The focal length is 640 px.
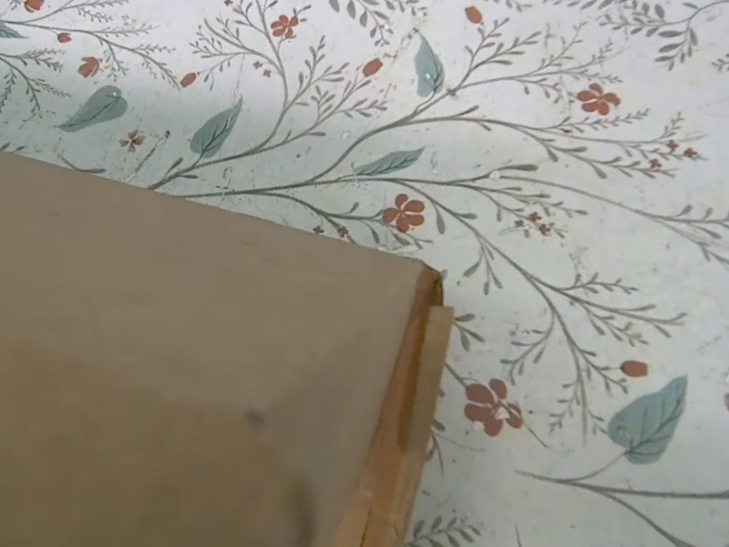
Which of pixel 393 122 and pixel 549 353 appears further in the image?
pixel 393 122

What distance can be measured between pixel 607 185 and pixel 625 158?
0.014 metres

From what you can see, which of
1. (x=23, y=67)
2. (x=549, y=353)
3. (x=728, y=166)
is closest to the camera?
(x=549, y=353)

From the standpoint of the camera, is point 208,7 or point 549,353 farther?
point 208,7

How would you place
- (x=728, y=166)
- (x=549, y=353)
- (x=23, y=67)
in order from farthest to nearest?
(x=23, y=67)
(x=728, y=166)
(x=549, y=353)

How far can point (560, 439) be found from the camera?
22.9 centimetres

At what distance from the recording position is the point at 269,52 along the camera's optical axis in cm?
28.9

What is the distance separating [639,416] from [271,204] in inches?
5.92

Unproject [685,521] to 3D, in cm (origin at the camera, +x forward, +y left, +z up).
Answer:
(22.0, -9.7, -7.2)

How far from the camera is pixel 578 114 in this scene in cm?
27.2

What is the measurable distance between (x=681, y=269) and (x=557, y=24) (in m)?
0.111

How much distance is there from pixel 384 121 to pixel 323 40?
5.0 centimetres

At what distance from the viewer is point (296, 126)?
274 mm

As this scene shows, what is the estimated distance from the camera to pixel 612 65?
279mm

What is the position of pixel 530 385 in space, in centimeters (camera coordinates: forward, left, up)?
(23.5, -5.5, -3.6)

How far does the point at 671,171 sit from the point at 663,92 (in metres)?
0.034

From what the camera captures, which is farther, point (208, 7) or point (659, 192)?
point (208, 7)

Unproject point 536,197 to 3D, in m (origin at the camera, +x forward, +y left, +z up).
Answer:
(0.259, -0.064, 0.028)

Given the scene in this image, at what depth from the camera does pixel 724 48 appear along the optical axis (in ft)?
0.916

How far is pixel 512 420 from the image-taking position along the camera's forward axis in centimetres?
23.2

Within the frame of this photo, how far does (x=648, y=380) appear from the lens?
235 mm

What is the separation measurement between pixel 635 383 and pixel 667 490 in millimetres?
32

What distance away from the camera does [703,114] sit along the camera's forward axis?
0.270m
